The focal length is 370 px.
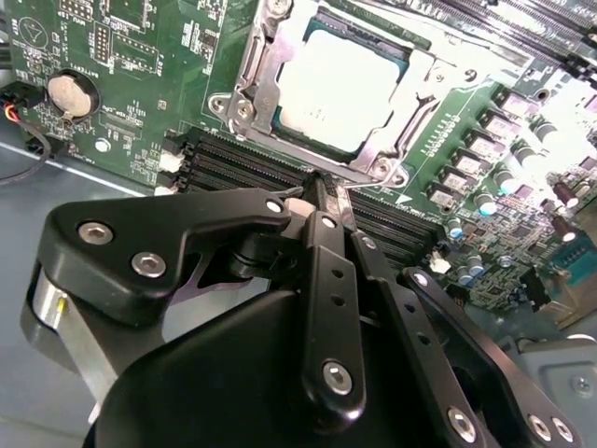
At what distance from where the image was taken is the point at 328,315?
7.8cm

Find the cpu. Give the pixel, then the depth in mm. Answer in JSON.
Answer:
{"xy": [340, 79], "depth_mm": 151}

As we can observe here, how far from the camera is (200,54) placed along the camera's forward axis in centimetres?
15.9

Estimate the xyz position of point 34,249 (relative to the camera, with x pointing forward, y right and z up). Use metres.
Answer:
(0.159, -0.114, -0.012)

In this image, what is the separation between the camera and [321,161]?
18.3cm

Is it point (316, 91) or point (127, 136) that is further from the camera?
point (127, 136)

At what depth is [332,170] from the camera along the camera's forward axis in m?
0.187

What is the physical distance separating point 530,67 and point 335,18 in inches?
3.19

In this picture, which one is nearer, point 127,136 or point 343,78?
point 343,78

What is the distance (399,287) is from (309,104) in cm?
9.1

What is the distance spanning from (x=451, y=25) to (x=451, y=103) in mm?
32

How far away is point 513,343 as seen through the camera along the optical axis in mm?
196

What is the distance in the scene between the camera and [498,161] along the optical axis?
0.175 m

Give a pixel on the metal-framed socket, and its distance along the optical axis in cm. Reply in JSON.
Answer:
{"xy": [245, 103], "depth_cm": 16.4}

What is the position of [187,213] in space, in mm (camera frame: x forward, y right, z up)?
(93, -28, 2)

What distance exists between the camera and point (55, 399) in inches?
4.89

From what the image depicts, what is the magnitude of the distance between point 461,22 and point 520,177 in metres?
0.082

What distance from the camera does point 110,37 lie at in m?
0.159
